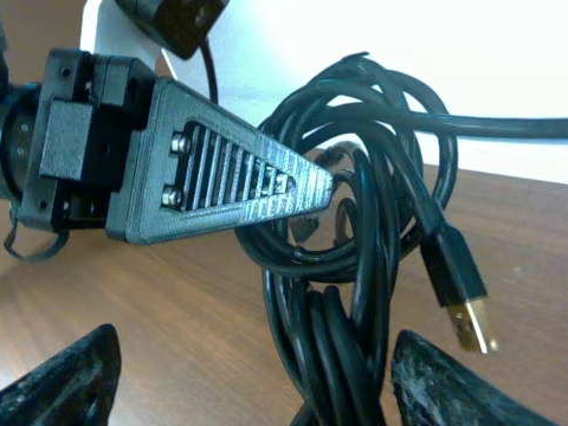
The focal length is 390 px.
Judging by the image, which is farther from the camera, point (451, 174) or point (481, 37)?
point (481, 37)

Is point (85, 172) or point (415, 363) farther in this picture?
point (85, 172)

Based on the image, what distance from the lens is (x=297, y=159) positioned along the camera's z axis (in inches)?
6.03

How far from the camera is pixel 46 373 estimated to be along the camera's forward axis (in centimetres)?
6.5

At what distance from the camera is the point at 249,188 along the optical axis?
0.15 meters

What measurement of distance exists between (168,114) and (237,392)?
41.8 centimetres

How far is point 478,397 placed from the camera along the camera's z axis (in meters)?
0.07

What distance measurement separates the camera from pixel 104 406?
3.22 inches

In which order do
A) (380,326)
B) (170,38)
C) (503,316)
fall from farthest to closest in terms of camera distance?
(503,316) > (170,38) > (380,326)

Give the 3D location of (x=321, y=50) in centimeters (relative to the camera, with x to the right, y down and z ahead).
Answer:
(6.9, -30.4, 71.9)

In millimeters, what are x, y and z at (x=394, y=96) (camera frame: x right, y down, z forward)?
(38, -40, 134)

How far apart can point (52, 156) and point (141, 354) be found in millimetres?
509

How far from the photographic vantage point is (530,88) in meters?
0.55

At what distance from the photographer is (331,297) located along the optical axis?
124 millimetres

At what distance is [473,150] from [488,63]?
149 millimetres

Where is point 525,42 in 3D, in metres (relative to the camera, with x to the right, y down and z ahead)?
(0.315, -0.223, 0.517)

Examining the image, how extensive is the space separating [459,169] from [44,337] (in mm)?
781

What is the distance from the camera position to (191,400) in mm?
480

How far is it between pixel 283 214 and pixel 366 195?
0.126ft

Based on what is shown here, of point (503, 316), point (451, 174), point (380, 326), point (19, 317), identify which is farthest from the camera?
point (19, 317)

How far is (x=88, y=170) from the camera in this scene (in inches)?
4.97

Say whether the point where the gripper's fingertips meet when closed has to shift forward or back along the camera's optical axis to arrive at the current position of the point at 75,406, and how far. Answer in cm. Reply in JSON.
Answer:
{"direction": "back", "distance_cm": 2.6}

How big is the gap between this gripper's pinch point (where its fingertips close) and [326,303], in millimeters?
33

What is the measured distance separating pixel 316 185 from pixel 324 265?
0.109 ft

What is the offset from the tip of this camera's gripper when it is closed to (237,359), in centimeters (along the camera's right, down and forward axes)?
(-5.7, 16.1, 41.5)

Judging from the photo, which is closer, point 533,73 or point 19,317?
point 533,73

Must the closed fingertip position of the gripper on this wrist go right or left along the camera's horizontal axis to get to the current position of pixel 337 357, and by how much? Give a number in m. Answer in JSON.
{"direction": "right", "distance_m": 0.021}
